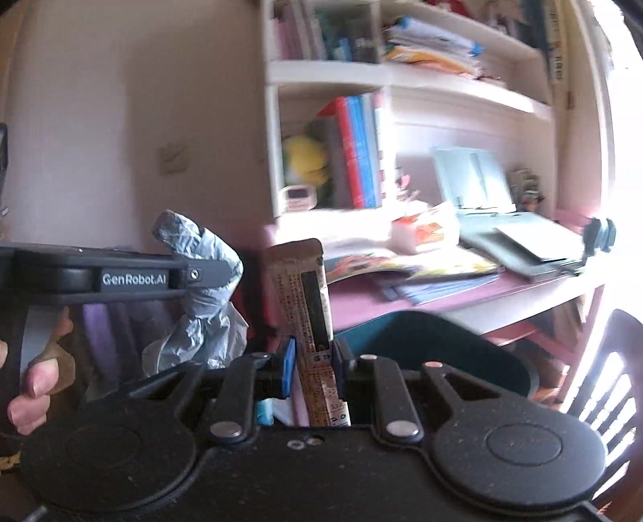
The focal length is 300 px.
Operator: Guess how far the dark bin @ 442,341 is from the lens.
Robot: 38.7 centimeters.
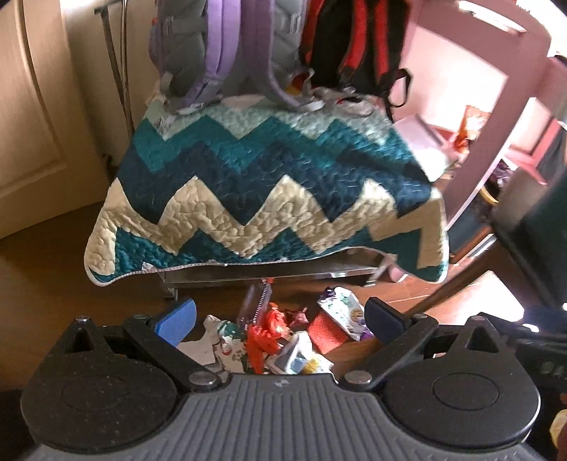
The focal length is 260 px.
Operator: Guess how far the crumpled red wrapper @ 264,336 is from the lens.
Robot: 58.8 centimeters.
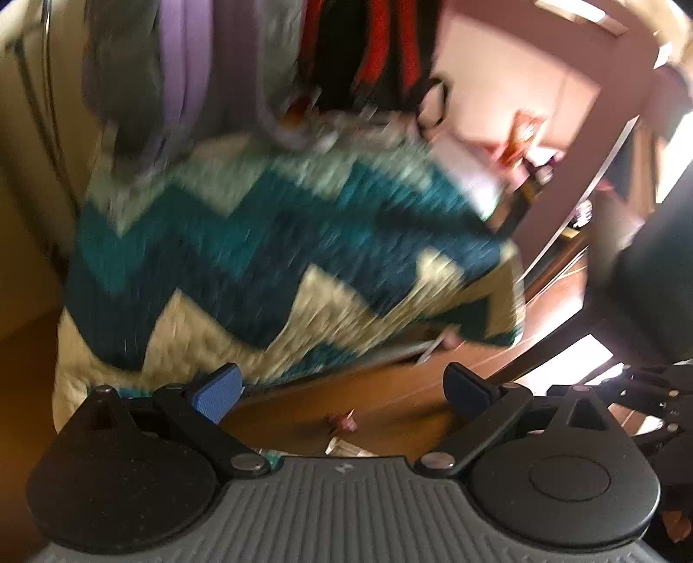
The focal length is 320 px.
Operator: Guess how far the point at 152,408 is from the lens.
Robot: 7.7 centimeters.
